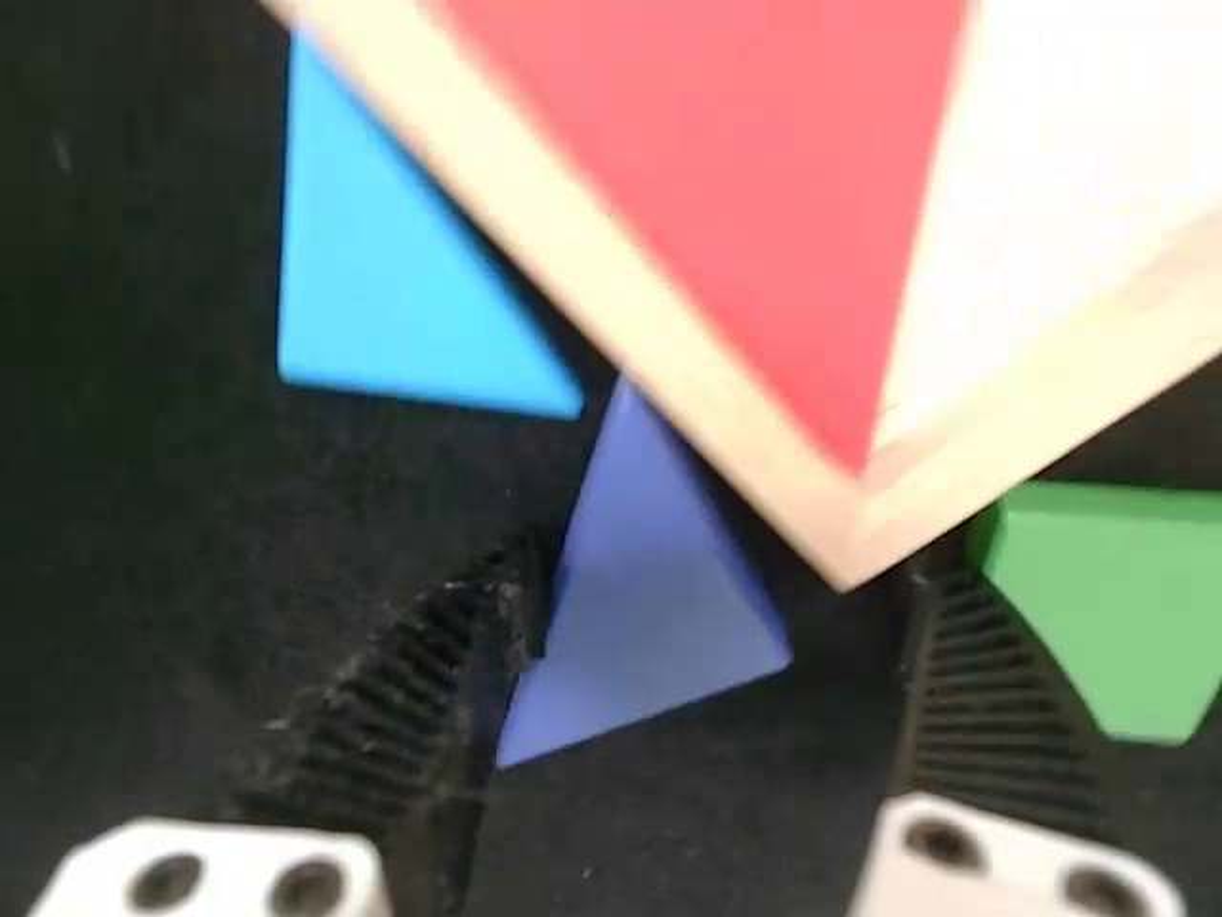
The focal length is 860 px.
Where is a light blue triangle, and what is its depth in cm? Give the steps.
Position in the image: (396, 306)
Edge pixels: (279, 349), (453, 211)
Size in the image = sqrt((453 - 279)^2 + (349 - 211)^2) = 222 px
Real size ≈ 2.6 cm
Distance = focal length * real size / size in the image = 860 * 2.6 / 222 = 10.1 cm
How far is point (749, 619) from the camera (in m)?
0.118
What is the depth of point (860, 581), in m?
0.124
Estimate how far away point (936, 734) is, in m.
0.089
